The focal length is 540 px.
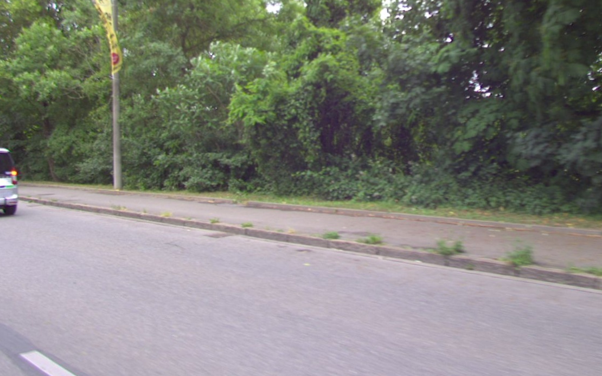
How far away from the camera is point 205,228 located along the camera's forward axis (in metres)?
11.3

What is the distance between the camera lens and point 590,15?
753cm

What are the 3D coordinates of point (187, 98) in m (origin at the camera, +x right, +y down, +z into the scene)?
(-3.51, -2.73, 16.99)

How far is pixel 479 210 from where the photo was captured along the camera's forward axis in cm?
1080

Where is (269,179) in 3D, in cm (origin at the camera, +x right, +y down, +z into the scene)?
(-94, -26, 1688)

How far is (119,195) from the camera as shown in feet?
59.6

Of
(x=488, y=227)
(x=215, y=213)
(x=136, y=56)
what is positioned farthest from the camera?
(x=136, y=56)

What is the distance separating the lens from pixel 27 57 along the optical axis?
24.4 m

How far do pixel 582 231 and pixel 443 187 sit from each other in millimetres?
4079

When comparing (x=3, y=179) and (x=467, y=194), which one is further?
(x=3, y=179)

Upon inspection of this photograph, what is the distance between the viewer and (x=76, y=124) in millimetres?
26446

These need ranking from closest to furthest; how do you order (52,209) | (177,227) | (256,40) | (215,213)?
1. (177,227)
2. (215,213)
3. (52,209)
4. (256,40)

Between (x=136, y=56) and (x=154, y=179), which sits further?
(x=136, y=56)

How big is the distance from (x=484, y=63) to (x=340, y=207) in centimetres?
473

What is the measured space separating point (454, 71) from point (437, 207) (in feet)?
12.9

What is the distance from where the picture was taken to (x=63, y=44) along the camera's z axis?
2543 centimetres

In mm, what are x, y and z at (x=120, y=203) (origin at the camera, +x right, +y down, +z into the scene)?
(-5035, 395, 15623)

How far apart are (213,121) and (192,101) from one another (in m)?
1.93

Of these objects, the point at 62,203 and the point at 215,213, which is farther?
the point at 62,203

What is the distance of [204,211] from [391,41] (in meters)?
5.83

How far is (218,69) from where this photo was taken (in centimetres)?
1567

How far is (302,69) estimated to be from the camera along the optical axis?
16789 mm

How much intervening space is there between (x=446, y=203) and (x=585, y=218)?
10.4 feet
